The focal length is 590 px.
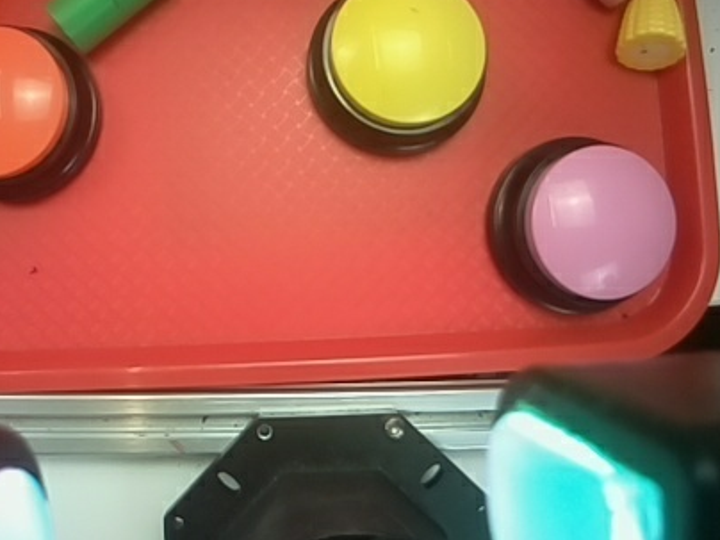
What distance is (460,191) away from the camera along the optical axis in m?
0.309

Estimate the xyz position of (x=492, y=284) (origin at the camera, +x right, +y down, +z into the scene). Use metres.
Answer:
(0.068, 0.007, 0.312)

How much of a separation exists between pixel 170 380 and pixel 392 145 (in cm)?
15.8

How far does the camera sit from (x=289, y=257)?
294 mm

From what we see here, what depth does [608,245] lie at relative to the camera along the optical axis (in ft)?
0.961

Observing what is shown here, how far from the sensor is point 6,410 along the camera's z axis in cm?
26.6

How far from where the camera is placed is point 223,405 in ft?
0.929

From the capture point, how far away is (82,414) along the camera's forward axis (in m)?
0.272

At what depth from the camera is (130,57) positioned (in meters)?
0.281

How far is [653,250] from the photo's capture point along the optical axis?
300 millimetres

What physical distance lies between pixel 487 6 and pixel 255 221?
6.61 inches

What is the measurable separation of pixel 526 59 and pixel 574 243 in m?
0.102

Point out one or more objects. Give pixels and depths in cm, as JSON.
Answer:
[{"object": "small yellow corn toy", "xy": [653, 29], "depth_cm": 30.5}, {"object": "pink button", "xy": [590, 223], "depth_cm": 29.1}, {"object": "yellow button", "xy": [403, 57], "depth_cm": 27.0}, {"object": "red tray", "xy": [271, 334], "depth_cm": 29.3}, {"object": "orange button", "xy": [4, 104], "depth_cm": 24.2}]

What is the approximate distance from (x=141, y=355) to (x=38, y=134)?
0.115 metres

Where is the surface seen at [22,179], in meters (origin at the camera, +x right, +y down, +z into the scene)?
(-0.156, -0.042, 0.252)
